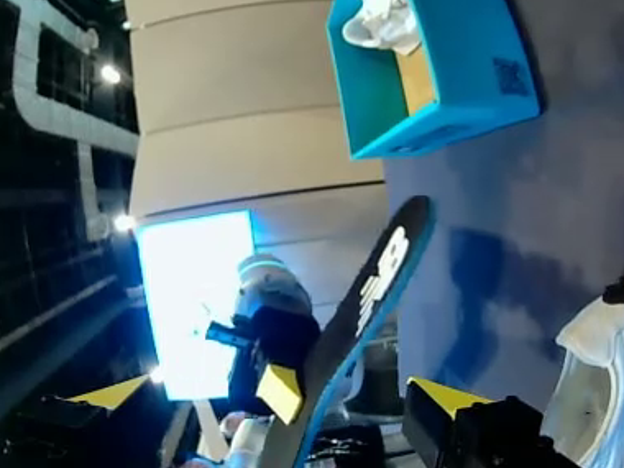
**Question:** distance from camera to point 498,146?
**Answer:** 40.6 cm

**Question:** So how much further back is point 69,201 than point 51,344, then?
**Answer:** 73.0 cm

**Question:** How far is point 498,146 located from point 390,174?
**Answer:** 44.9 cm

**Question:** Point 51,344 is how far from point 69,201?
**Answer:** 203.4 cm

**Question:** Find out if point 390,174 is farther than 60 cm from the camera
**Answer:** yes

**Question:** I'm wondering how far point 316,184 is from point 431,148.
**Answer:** 138.3 cm

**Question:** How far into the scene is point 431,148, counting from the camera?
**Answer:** 56.3 cm

